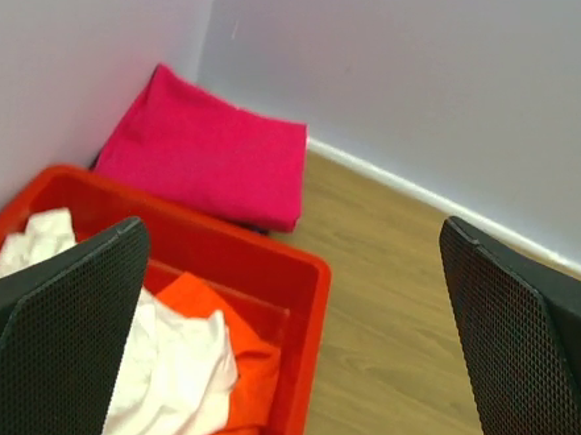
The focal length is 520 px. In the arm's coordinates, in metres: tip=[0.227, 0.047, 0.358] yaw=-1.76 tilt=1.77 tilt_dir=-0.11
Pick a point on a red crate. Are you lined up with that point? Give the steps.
Red crate: pixel (276, 285)
Going straight down, the gripper lands: below the picture
Error right in the picture ≈ 0.071 m
Error up in the picture ≈ 0.229 m
Picture right, in the arm's axes = (cos(yaw), sin(yaw)) = (cos(-1.76), sin(-1.76)) = (-0.188, -0.982)
Picture up, in the arm's axes = (-sin(yaw), cos(yaw)) = (0.982, -0.188)
Move = error right × picture right + error up × picture up = 0.071 × (-0.188, -0.982) + 0.229 × (0.982, -0.188) = (0.212, -0.113) m
Target = tip + move = (0.227, 0.047) + (0.212, -0.113) = (0.439, -0.066) m
Length of the move = √(0.212² + (-0.113)²) = 0.240 m
Lined up (within 0.02 m)? 0.240 ≥ 0.02, so no
